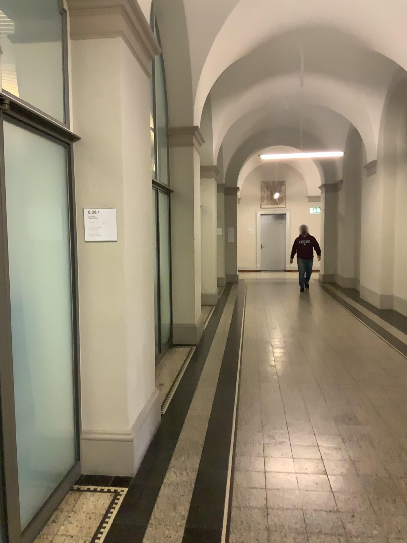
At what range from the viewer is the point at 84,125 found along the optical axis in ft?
9.36

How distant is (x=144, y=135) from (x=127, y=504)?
2.51 meters

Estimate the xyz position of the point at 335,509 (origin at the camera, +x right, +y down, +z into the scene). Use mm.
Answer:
(754, 1386, 2572)

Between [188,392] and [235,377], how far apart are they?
0.65 m

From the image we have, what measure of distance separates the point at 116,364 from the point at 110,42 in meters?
2.03

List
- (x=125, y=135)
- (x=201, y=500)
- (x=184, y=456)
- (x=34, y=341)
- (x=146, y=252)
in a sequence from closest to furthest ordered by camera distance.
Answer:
(x=34, y=341)
(x=201, y=500)
(x=125, y=135)
(x=184, y=456)
(x=146, y=252)

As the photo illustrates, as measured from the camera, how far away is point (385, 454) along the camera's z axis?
10.6 ft

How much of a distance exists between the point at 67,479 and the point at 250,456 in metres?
1.23

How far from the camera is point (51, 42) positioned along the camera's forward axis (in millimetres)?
2488

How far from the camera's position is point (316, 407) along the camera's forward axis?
4059 mm

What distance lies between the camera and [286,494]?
8.93ft

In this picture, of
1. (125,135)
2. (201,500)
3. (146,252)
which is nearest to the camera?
(201,500)

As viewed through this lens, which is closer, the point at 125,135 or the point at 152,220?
the point at 125,135

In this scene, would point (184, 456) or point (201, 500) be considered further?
point (184, 456)

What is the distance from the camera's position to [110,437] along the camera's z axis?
295cm

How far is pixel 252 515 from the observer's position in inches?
99.3

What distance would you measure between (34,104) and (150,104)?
1.00 meters

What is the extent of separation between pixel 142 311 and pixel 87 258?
64 cm

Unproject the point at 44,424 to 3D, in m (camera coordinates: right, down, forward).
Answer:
(-0.88, 0.88, 2.51)

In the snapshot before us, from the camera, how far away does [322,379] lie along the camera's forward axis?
477cm

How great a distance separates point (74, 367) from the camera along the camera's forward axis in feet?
9.74

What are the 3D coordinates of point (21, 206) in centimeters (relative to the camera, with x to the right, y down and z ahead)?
(-90, -29, 223)
